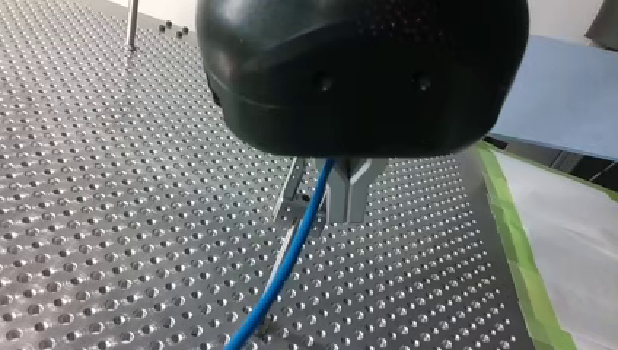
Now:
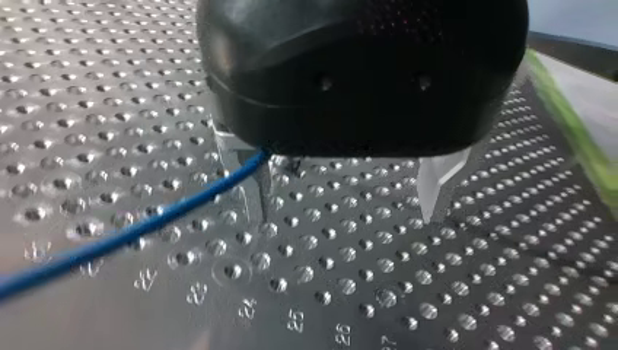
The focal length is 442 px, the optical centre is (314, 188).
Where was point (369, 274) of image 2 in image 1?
out of view
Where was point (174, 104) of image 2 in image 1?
[172, 277]
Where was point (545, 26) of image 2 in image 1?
[511, 130]
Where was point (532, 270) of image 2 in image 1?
out of view
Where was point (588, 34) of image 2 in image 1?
[550, 136]
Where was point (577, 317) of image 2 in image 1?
out of view
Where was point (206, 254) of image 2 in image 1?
out of view
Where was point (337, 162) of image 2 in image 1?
[298, 322]
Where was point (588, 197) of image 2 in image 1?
[514, 332]
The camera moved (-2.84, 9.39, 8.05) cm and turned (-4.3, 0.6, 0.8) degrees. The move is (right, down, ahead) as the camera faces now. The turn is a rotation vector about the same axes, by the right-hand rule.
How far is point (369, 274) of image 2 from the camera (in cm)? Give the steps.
In image 1: out of view, so can't triangulate
Depth: about 20.7 cm
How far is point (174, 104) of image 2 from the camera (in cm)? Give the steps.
In image 1: (172, 277)
Lens distortion: small
Without the rotation = (172, 277) rotated by (4.3, -0.6, -0.8) degrees = (170, 245)
Parallax in y = 245 - 104 = 141 px
Pixels from centre = 245 - 188 = 57 px
Depth = (focal length * move down - pixels from centre * move ahead) / parallax = (442 * 9.39 - 57 * 8.05) / 141 = (4150.38 - 458.85) / 141 = 3691.53 / 141 = 26.2 cm
